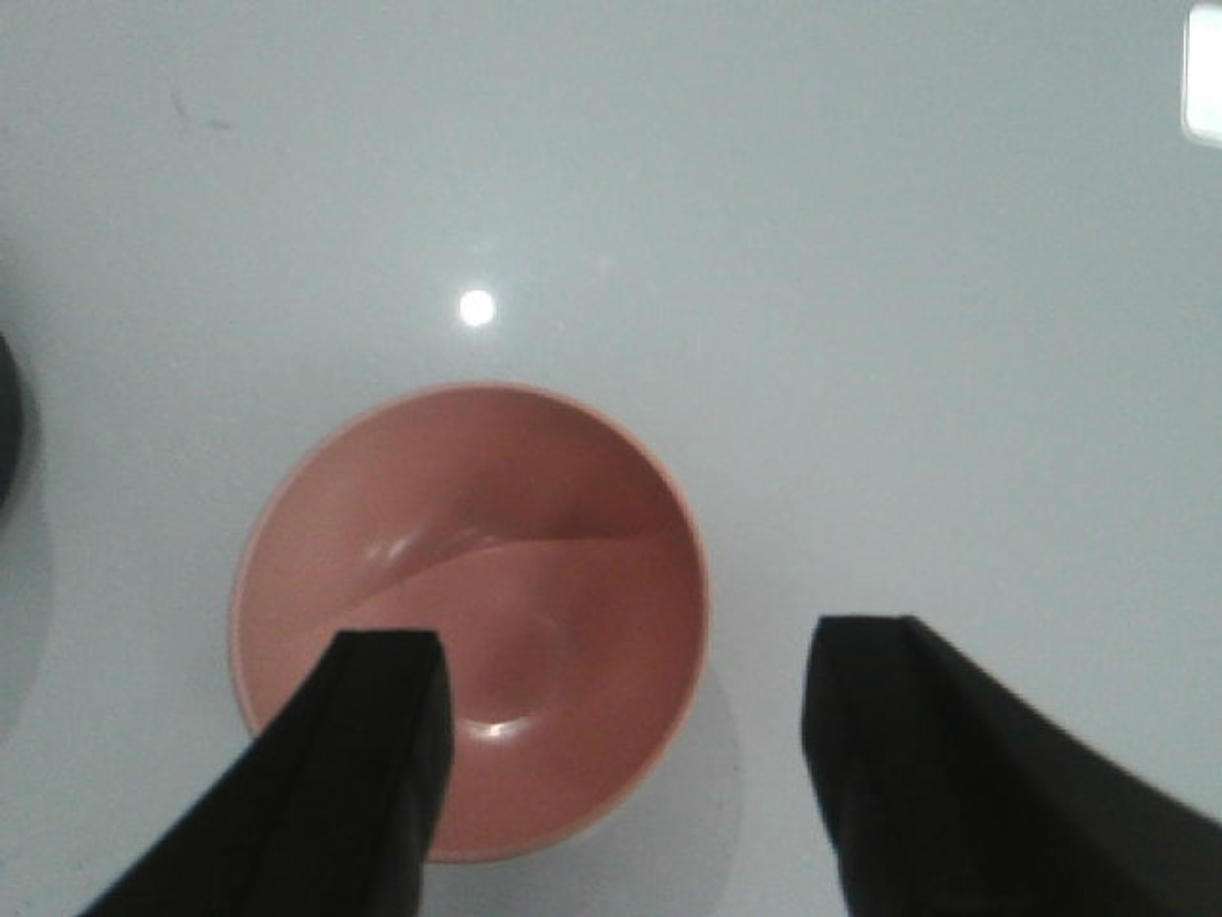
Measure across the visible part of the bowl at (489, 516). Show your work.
Real size ≈ 13.5 cm
Edge pixels: (290, 473), (666, 744)
Size in pixels = √((666 - 290)² + (744 - 473)²) = 463 px
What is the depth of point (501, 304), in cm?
37.9
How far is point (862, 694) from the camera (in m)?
0.096
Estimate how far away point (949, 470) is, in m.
0.351
